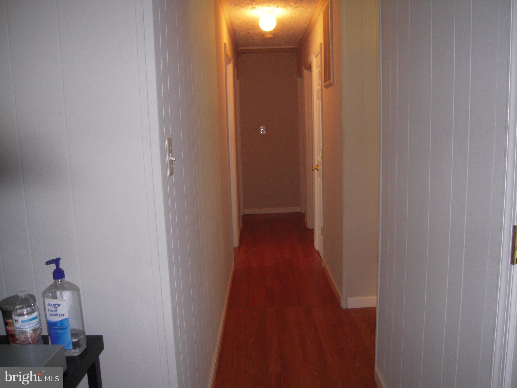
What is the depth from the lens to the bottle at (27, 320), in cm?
105.6
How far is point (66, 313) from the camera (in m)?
1.070
